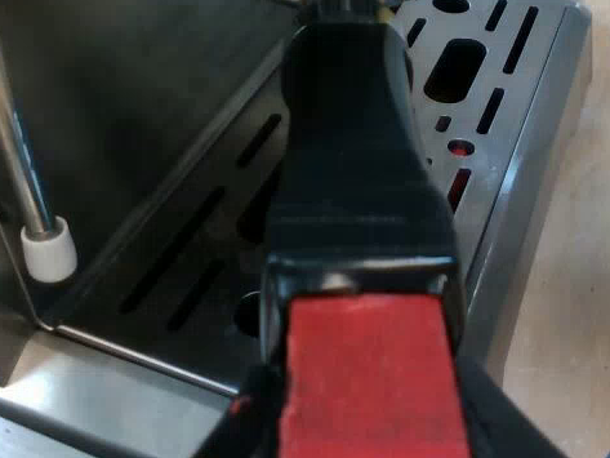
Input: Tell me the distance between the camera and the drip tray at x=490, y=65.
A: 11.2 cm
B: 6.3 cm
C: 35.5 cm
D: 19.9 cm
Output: C: 35.5 cm
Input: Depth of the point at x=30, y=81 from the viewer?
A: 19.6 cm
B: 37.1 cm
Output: A: 19.6 cm
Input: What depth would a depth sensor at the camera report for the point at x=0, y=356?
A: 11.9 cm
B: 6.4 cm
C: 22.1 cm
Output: C: 22.1 cm
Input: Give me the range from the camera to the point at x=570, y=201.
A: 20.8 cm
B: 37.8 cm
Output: B: 37.8 cm
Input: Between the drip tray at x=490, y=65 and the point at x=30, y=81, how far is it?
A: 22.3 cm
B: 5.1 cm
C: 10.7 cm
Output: A: 22.3 cm
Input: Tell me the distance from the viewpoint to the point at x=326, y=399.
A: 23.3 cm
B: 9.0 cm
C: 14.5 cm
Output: B: 9.0 cm
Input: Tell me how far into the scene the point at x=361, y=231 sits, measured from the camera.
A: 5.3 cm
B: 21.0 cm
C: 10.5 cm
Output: C: 10.5 cm
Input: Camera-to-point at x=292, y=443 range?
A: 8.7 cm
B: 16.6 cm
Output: A: 8.7 cm
